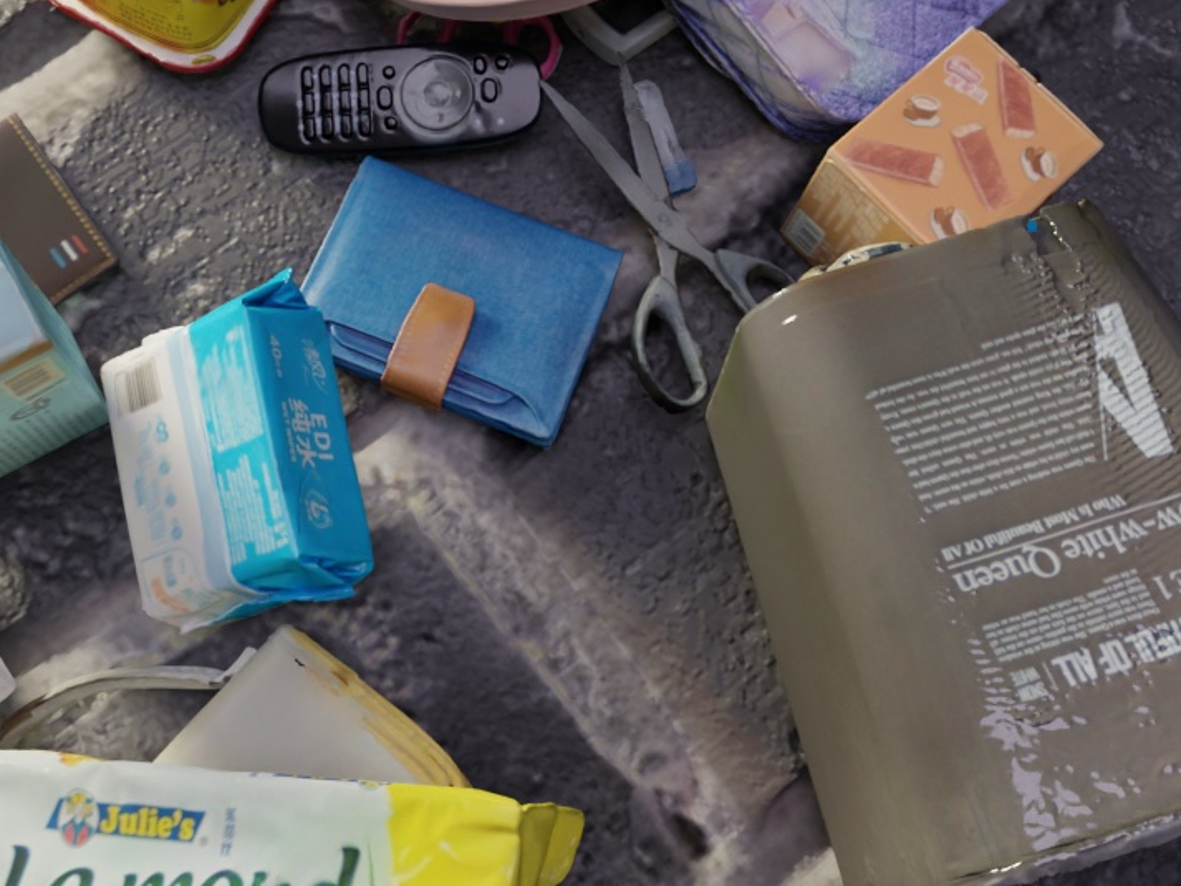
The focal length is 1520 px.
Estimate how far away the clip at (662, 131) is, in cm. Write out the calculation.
Edge pixels: (645, 80), (684, 193)
Actual size across the line of sight: about 5.7 cm
Size in pixels = sqrt((684 - 645)^2 + (193 - 80)^2) = 120 px
Depth = focal length * actual size / size in pixels = 1520 * 5.7 / 120 = 72.2 cm
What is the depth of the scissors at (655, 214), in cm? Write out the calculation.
Edge pixels: (562, 94), (669, 411)
Actual size across the line of sight: about 15.3 cm
Size in pixels = sqrt((669 - 562)^2 + (411 - 94)^2) = 335 px
Depth = focal length * actual size / size in pixels = 1520 * 15.3 / 335 = 69.4 cm
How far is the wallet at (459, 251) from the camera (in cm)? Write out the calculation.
Edge pixels: (319, 246), (590, 350)
Actual size across the line of sight: about 13.1 cm
Size in pixels = sqrt((590 - 319)^2 + (350 - 246)^2) = 290 px
Depth = focal length * actual size / size in pixels = 1520 * 13.1 / 290 = 68.7 cm
